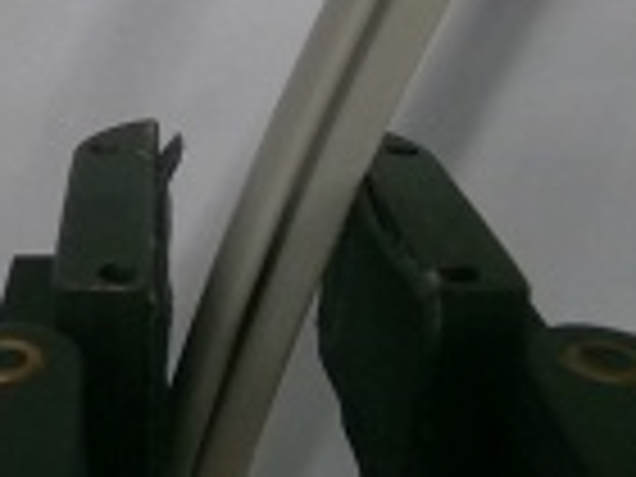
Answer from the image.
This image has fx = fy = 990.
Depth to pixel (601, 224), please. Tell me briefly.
Close to 13.5 cm.
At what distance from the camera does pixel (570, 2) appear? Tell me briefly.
14.0 cm from the camera.
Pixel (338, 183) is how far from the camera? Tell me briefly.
It's about 9.0 cm away.
